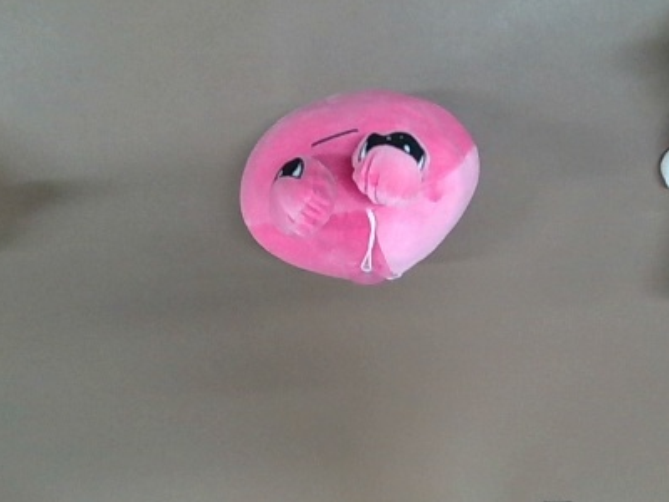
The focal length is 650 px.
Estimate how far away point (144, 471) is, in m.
0.697
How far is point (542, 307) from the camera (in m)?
0.624
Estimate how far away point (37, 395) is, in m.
0.671
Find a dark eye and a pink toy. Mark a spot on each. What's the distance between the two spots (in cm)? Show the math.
Dark eye: at (293, 169), depth ≈ 41.0 cm
Pink toy: at (360, 181), depth ≈ 40.6 cm
Difference across the image ≈ 4.3 cm
Depth difference = 41.0 − 40.6 = 0.4 cm
Straight-line distance = √(difference across the image² + depth difference²) = √(4.3² + 0.4²) = 4.3 cm
